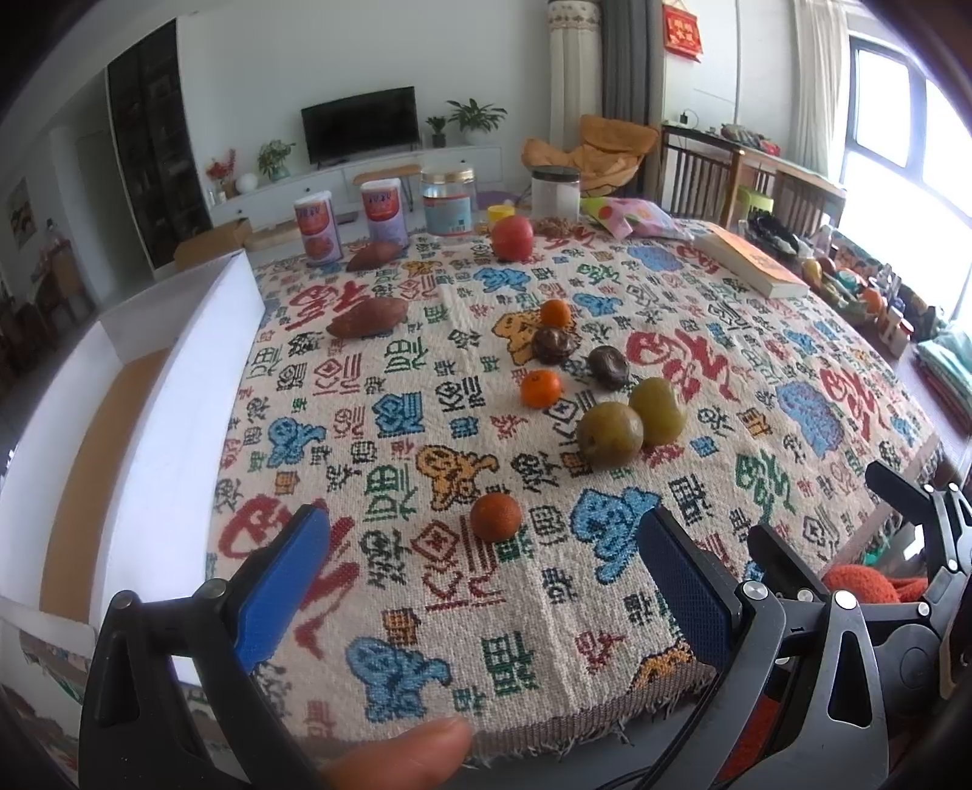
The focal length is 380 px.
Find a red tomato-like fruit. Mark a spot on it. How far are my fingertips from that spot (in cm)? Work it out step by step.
Where the fingertips would meet: at (480, 500), depth ≈ 13.1 cm
Red tomato-like fruit: at (514, 231), depth ≈ 47.5 cm
Forward = object depth − fingertip depth = 47.5 − 13.1 = 34.4 cm
Right of the fingertips ≈ 4.6 cm
Down from the fingertips ≈ -26.8 cm
Distance = √(forward² + right² + down²) = √(34.4² + 4.6² + (-26.8)²) = 43.8 cm
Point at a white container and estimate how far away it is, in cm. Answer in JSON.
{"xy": [554, 188], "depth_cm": 53.2}
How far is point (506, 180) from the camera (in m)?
2.62
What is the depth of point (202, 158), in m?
1.84
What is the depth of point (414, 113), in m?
2.15
